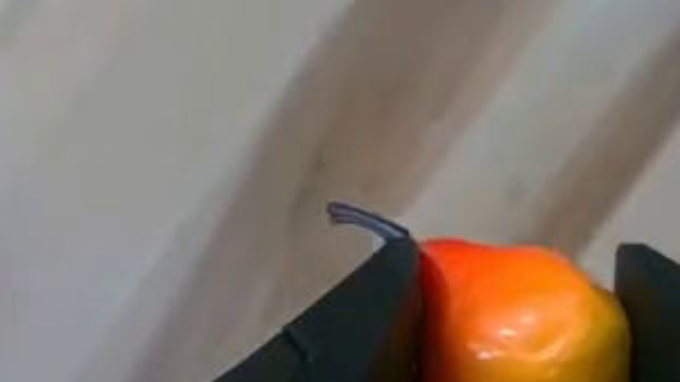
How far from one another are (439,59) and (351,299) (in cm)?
11.4

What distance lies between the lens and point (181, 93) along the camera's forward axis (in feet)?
0.643

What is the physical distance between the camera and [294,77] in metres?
0.192

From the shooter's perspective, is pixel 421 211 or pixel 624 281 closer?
pixel 624 281

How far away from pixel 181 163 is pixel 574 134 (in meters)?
0.103

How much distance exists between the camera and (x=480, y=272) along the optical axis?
0.098m

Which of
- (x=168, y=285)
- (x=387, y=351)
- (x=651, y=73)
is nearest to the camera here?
(x=387, y=351)

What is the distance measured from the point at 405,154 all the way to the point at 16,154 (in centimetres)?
10.0

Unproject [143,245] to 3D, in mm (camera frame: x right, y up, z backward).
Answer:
(-50, -14, -201)

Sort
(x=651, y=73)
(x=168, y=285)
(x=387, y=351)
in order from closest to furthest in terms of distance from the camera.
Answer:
(x=387, y=351), (x=651, y=73), (x=168, y=285)

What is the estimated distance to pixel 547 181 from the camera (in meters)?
0.186

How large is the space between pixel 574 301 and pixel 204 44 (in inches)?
5.21

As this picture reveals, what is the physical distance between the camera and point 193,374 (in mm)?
203

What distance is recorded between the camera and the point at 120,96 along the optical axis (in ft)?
0.649

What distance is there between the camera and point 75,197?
7.95 inches

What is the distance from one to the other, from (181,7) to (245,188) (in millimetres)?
49

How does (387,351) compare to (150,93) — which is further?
(150,93)

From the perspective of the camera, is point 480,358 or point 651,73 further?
point 651,73

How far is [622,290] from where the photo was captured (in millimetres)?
95

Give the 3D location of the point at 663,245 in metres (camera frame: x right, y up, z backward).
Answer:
(0.085, -0.015, -0.184)

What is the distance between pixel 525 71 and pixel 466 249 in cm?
9.4

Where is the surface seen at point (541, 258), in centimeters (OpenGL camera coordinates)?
(2.8, -0.9, -9.8)

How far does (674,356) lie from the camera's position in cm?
7.8
